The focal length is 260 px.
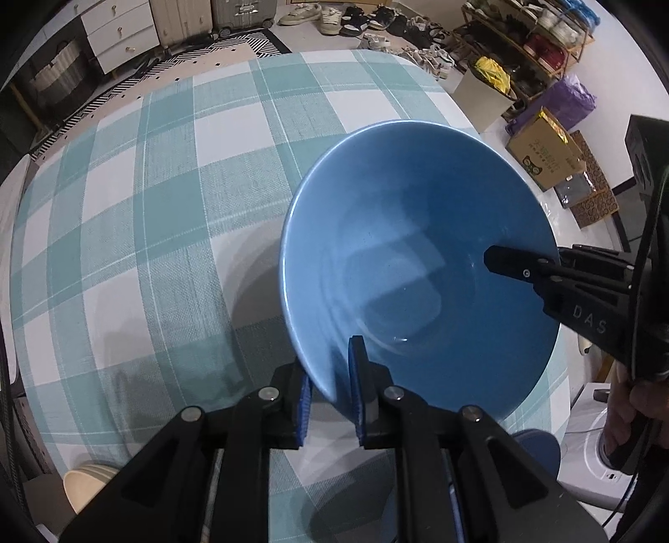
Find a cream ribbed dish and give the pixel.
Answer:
(84, 480)

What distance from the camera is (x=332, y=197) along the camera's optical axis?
0.13 meters

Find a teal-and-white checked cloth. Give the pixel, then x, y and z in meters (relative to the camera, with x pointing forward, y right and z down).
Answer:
(167,209), at (0.187, -0.145, -0.060)

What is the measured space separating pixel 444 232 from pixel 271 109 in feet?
0.69

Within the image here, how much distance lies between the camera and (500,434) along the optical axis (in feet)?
0.17

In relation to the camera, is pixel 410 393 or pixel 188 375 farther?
pixel 188 375

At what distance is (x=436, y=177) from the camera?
0.495 feet

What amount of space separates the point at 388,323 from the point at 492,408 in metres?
0.09

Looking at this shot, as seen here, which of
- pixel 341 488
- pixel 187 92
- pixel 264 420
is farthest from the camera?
pixel 187 92

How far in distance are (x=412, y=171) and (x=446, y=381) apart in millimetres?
141

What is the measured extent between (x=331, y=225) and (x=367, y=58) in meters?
0.33

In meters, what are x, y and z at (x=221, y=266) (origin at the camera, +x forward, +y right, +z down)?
(0.187, -0.086, -0.008)

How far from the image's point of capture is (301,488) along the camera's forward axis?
159 millimetres

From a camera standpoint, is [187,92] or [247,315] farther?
[187,92]

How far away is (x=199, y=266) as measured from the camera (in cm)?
18.4

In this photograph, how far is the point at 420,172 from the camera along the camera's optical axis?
148mm

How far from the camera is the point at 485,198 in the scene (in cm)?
14.6

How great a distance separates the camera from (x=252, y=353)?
17.8 centimetres

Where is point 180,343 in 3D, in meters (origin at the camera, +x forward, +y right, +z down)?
(0.169, -0.118, 0.051)
